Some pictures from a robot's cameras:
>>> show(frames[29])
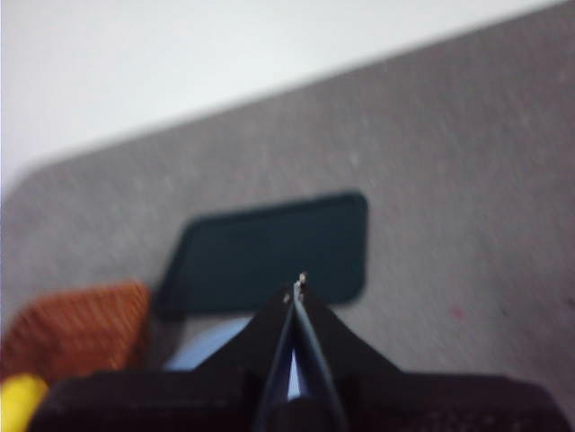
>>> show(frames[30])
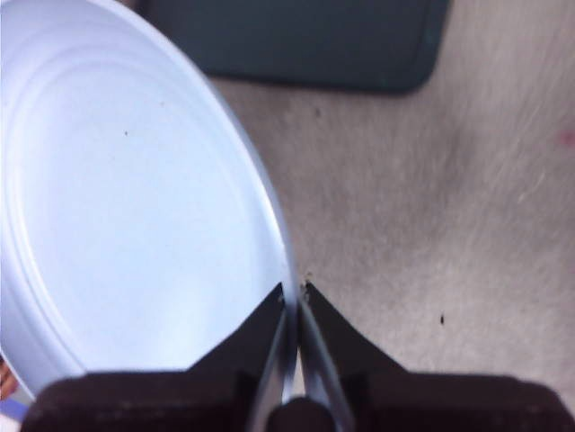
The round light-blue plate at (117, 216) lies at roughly 0.18 meters from the camera.
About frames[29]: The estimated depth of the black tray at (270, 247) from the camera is 0.50 meters.
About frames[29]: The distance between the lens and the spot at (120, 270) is 0.59 meters.
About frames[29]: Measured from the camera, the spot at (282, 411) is 0.07 meters away.
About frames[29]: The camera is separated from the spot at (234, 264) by 0.50 meters.
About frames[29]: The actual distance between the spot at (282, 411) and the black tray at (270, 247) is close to 0.43 meters.
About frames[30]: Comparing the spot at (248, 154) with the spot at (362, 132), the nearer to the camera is the spot at (248, 154).
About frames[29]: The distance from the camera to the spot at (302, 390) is 0.11 meters.
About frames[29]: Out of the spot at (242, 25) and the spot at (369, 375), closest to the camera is the spot at (369, 375).
